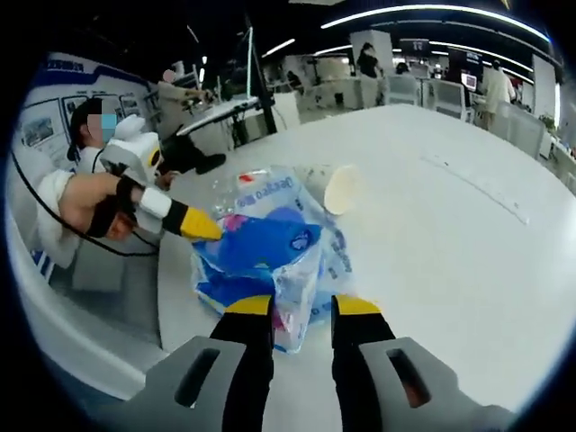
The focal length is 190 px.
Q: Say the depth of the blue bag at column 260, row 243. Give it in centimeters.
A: Approximately 16.6cm
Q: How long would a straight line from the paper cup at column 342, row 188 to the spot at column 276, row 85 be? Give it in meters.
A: Approximately 5.109m
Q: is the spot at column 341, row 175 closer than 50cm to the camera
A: Yep
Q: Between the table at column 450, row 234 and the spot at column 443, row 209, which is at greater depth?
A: The spot at column 443, row 209
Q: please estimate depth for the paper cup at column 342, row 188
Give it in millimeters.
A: Approximately 249mm
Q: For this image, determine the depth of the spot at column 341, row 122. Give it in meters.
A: Approximately 0.617m
